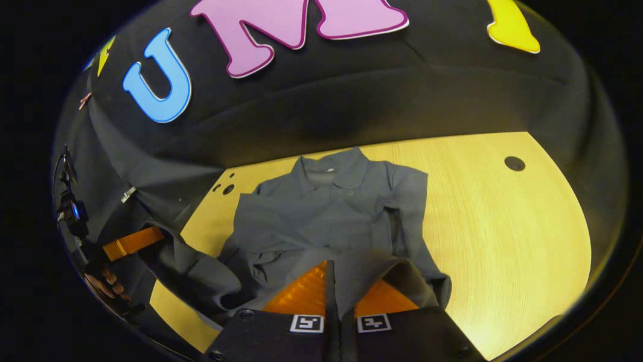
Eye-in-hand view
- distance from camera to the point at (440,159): 0.398 meters.
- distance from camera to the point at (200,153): 0.630 meters.
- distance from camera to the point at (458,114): 0.356 meters.
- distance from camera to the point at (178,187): 0.747 meters.
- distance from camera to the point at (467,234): 0.241 meters.
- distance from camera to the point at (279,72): 0.325 meters.
